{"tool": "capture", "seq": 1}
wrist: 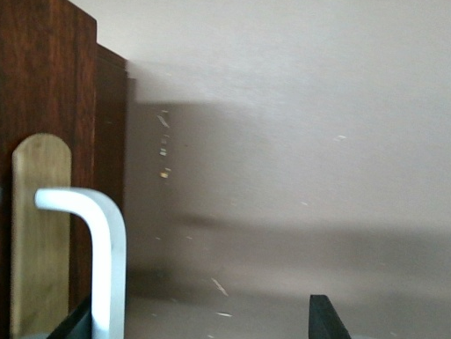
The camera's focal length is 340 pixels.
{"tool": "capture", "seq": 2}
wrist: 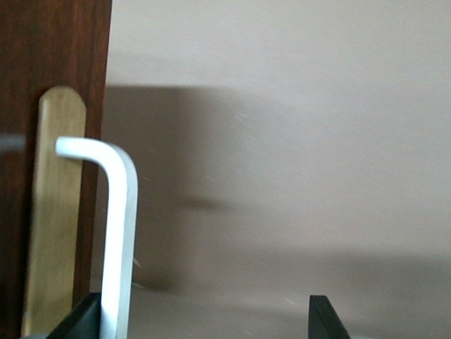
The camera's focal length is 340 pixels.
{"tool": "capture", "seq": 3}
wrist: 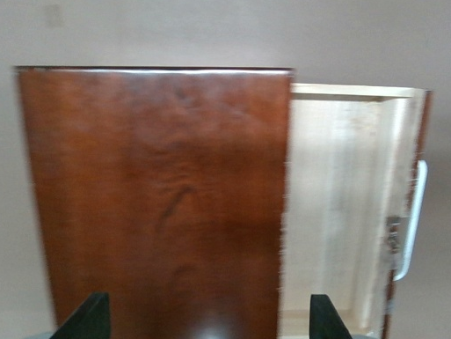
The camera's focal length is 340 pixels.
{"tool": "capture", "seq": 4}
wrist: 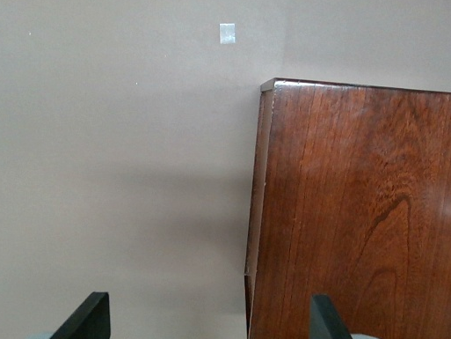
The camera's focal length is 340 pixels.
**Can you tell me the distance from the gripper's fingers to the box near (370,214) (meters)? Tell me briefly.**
Roughly 0.274 m.

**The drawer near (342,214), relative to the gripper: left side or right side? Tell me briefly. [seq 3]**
Right, as far as I can tell.

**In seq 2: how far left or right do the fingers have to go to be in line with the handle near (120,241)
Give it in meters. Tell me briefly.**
For the handle near (120,241): 0.032 m to the left.

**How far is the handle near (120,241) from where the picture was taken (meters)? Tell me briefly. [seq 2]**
Depth: 0.131 m.

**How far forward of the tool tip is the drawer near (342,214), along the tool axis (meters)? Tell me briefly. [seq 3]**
Close to 0.283 m.

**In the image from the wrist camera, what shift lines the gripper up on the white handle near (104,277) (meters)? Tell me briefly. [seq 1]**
0.037 m to the left and 0.027 m up.

